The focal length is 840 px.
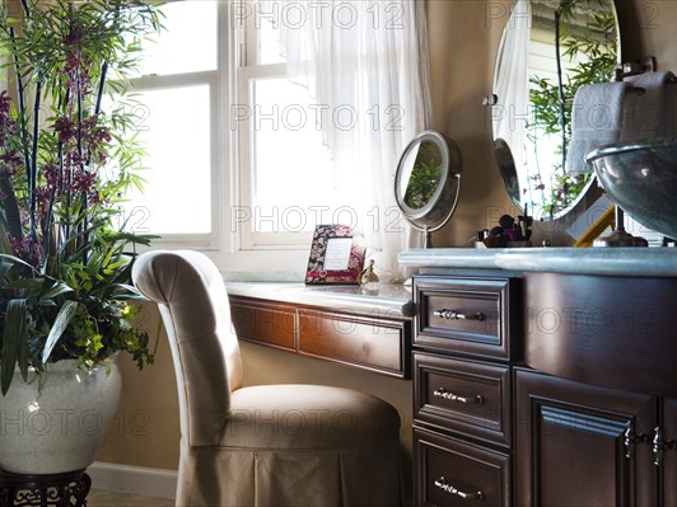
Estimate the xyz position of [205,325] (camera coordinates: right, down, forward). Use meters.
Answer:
(-0.35, 0.19, 2.19)

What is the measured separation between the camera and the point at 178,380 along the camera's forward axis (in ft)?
7.47

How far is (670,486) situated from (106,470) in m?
2.71

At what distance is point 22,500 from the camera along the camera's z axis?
307 centimetres

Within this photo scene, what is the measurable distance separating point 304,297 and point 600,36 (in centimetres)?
107

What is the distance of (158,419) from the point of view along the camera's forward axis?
11.1ft

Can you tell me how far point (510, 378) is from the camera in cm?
157

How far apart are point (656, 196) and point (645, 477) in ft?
1.36

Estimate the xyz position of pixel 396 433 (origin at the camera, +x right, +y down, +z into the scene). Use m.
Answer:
(0.16, 0.50, 2.34)

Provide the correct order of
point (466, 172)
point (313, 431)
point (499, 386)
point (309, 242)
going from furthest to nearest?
point (309, 242) → point (466, 172) → point (313, 431) → point (499, 386)

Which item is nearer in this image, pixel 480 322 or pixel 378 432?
pixel 480 322

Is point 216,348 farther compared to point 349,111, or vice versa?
point 349,111

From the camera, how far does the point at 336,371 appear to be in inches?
117

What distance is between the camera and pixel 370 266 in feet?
9.00

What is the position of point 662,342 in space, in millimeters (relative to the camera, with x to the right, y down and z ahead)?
(446, 123, 1149)

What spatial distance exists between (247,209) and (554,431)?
2017 mm

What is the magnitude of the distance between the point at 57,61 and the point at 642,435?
2252 millimetres

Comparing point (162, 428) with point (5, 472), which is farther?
point (162, 428)

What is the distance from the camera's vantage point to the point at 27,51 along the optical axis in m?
2.77

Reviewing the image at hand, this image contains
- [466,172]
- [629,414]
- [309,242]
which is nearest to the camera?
[629,414]

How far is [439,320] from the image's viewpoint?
182cm

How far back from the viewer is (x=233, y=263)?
3.26m

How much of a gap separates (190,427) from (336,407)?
0.39 m
